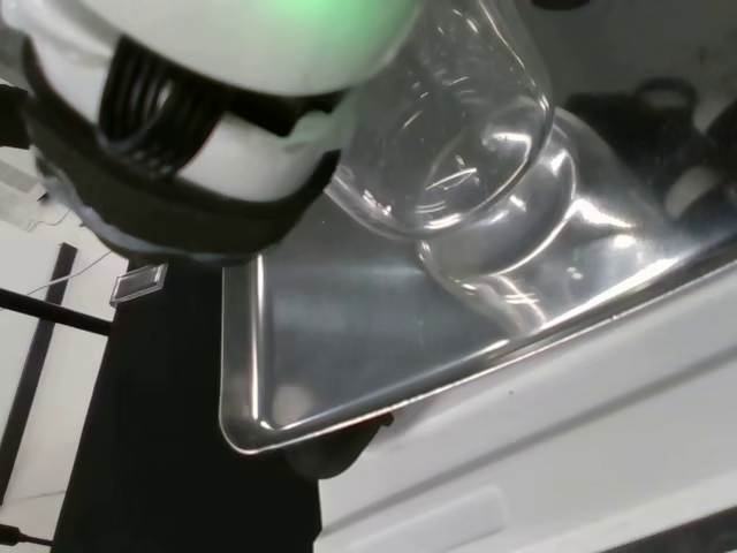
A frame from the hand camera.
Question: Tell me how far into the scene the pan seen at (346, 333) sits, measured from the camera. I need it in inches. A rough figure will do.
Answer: 7

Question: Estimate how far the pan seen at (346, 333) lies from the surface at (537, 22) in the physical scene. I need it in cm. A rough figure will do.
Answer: 9

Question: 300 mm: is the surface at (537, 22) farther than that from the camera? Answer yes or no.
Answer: no

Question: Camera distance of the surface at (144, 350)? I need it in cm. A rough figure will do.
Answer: 37

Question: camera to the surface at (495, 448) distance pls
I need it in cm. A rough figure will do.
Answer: 15

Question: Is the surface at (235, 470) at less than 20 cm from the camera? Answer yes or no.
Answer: no

